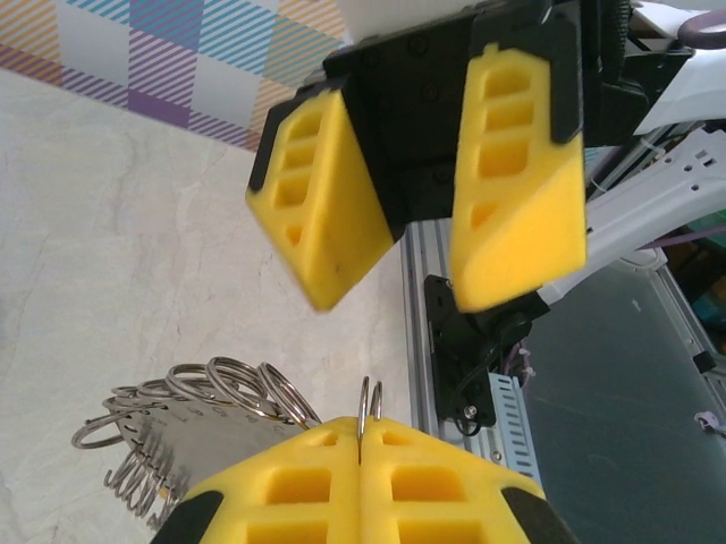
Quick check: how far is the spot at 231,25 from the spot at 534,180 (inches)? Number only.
24.0
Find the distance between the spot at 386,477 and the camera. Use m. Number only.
0.067
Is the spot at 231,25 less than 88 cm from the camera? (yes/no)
yes
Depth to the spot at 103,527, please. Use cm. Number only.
31.1
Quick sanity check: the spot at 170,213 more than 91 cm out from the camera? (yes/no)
no
